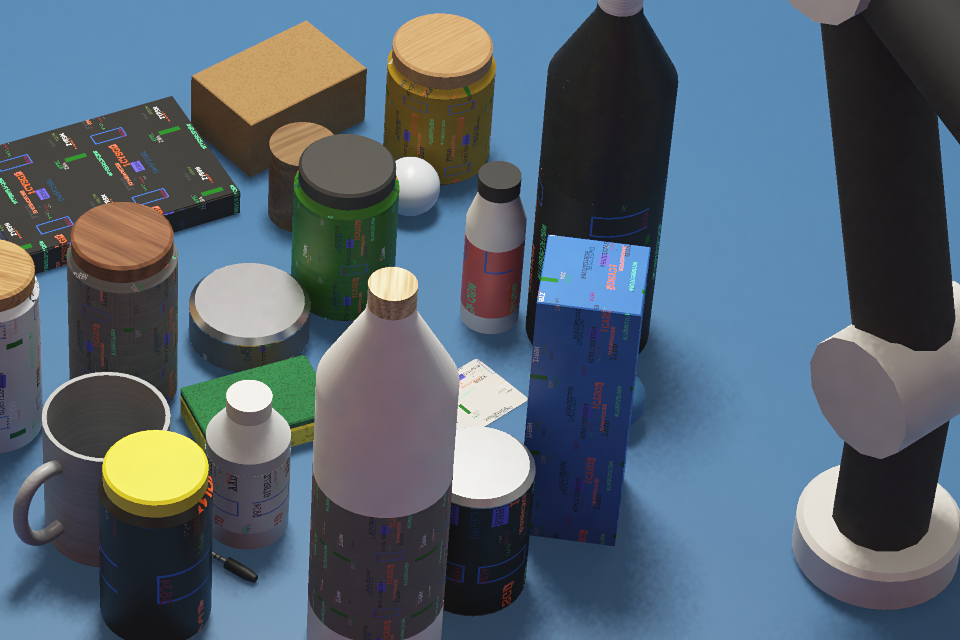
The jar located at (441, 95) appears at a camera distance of 2.79 m.
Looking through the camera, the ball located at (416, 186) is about 2.80 m away.
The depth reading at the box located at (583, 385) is 2.50 m.
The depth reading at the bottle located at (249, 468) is 2.52 m.
